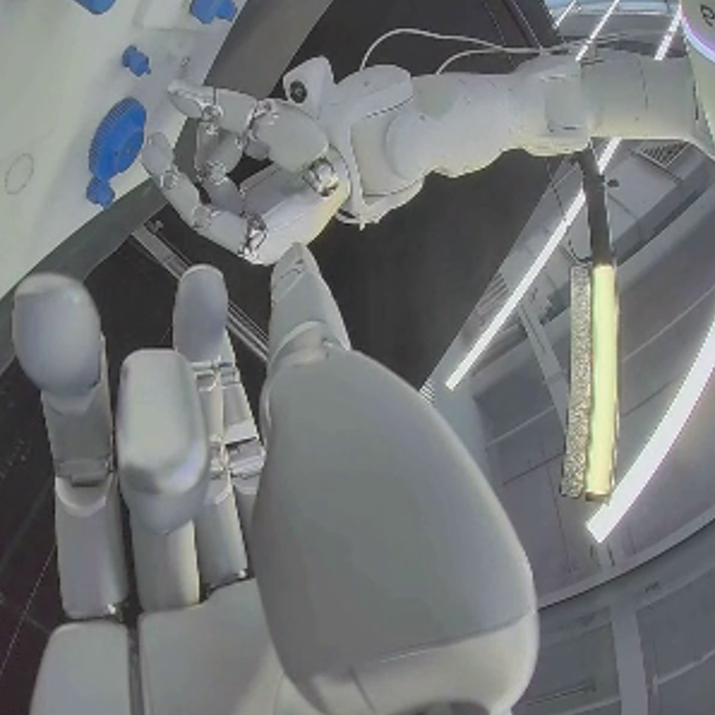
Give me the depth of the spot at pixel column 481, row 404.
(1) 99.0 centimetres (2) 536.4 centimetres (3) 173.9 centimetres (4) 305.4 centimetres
4
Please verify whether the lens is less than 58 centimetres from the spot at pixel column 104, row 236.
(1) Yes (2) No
1
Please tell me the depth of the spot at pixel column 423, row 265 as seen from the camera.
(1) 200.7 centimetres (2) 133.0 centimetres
2
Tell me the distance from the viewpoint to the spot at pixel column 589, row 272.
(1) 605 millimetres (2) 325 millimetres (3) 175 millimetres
1
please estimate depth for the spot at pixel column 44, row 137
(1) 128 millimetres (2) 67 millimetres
1
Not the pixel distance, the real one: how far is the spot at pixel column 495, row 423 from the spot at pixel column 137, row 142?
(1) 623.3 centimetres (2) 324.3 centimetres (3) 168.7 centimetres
2
